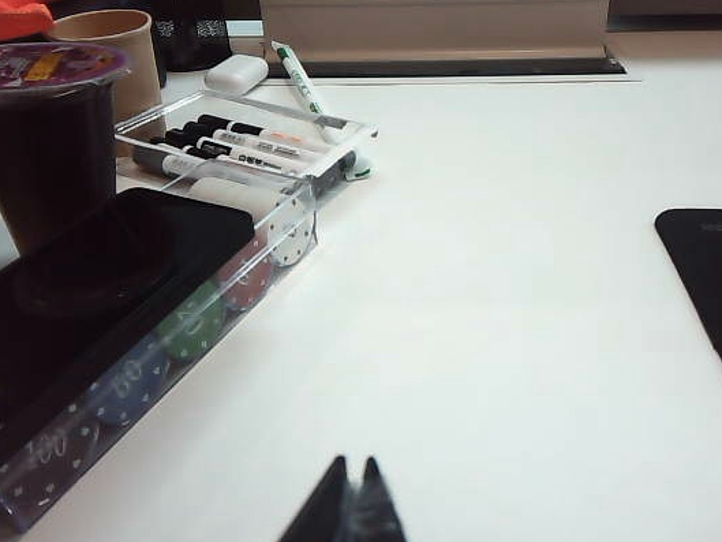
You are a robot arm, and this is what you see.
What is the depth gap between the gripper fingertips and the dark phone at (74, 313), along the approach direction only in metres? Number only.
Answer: 0.130
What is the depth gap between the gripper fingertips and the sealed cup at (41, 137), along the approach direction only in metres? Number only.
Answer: 0.202
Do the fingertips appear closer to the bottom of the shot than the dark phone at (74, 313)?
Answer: yes
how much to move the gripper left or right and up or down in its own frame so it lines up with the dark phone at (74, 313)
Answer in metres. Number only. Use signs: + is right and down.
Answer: [-0.123, 0.065]
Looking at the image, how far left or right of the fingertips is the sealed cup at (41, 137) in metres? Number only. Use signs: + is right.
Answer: -0.161
